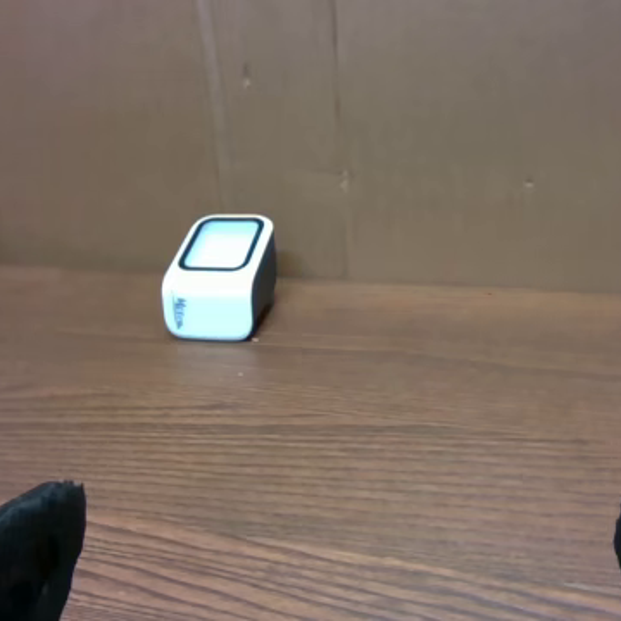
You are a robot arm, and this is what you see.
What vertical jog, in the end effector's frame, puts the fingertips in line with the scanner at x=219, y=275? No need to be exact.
You'd move 11 centimetres down.
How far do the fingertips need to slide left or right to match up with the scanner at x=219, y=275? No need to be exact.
It comes to 12 centimetres left.
